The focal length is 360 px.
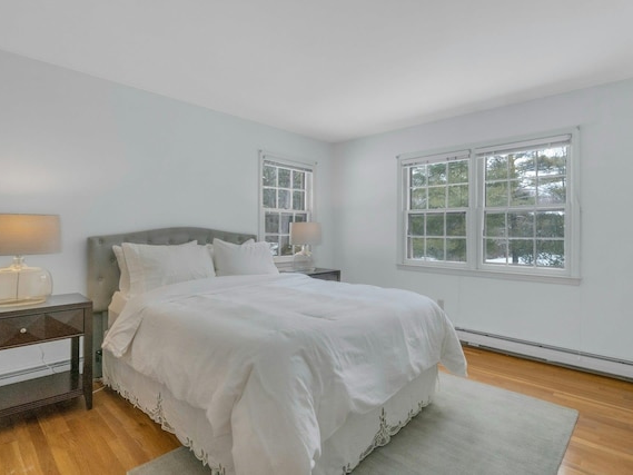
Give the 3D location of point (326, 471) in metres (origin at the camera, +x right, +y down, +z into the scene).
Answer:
(0.05, 1.07, 1.66)

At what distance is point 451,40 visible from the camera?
239 centimetres

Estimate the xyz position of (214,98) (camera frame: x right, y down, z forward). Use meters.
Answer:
(-0.98, -1.34, 3.53)

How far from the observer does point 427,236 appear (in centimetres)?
425

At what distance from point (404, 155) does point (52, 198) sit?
3522 millimetres

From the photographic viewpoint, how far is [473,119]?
380 cm

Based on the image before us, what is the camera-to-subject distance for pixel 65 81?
115 inches

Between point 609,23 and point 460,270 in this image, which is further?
point 460,270

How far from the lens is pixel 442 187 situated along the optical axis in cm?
413

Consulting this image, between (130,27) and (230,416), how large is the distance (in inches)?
93.8

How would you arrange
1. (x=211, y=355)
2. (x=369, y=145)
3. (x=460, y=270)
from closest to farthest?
(x=211, y=355) → (x=460, y=270) → (x=369, y=145)

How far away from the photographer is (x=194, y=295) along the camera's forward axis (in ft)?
8.20

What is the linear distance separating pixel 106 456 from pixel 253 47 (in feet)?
8.68

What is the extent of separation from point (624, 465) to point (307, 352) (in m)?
1.79

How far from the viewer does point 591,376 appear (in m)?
2.99

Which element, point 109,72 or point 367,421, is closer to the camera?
point 367,421

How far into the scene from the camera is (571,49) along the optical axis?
2.47 metres

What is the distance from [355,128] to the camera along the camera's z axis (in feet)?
14.6

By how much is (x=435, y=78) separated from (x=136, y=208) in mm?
2844

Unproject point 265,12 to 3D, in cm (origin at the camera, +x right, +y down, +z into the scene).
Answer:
(-30, -134, 216)

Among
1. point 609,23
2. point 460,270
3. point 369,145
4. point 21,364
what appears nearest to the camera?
point 609,23

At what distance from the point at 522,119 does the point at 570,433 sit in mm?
2736

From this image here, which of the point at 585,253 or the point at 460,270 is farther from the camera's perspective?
the point at 460,270
